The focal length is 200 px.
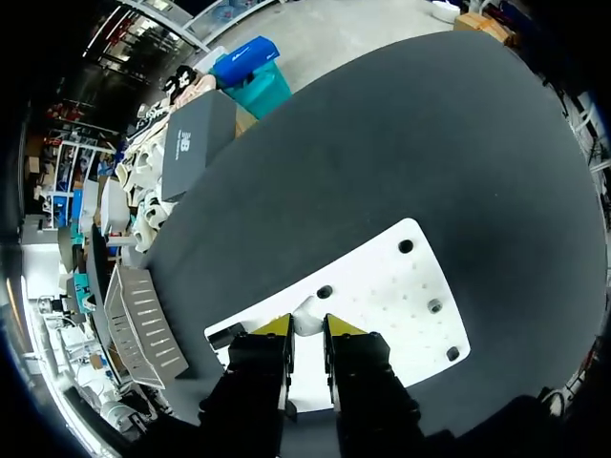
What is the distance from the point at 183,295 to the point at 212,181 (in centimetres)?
18.3

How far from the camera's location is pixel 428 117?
0.149 m

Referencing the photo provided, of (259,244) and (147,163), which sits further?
(147,163)

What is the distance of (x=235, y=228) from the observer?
22.5cm

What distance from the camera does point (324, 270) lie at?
181mm

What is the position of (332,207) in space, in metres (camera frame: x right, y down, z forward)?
(0.021, -0.030, 0.185)

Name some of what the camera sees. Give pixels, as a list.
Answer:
- small white earbud (306, 312)

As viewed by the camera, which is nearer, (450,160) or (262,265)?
(450,160)

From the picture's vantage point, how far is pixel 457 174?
0.469ft

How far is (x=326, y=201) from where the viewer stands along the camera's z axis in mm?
187

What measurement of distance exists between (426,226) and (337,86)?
0.180 m

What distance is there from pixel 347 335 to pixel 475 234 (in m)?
0.152

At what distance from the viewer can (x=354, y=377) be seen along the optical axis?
2.51 inches

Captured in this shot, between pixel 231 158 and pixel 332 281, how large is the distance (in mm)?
192

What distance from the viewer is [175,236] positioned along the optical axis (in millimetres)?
272

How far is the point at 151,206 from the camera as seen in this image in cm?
57.5

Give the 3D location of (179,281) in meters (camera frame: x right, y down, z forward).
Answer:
(-0.211, 0.067, 0.271)
